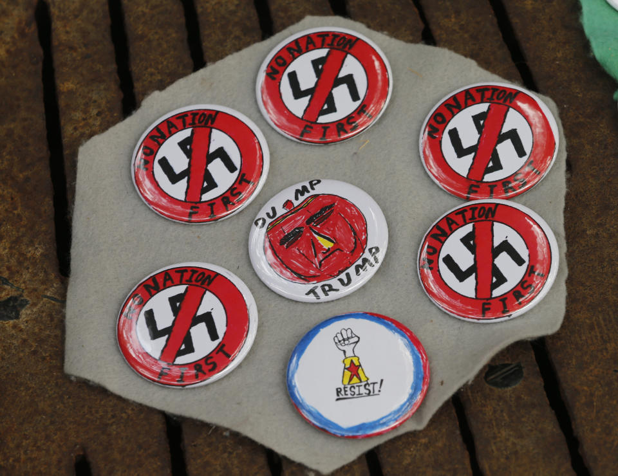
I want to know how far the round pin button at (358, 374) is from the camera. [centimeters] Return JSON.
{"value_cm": 38.6}
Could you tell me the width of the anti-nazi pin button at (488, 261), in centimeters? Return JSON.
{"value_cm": 5.7}
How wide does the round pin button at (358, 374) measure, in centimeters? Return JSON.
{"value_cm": 5.7}
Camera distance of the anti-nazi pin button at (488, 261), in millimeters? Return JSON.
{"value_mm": 392}
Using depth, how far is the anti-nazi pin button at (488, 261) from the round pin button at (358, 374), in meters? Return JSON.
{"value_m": 0.070}
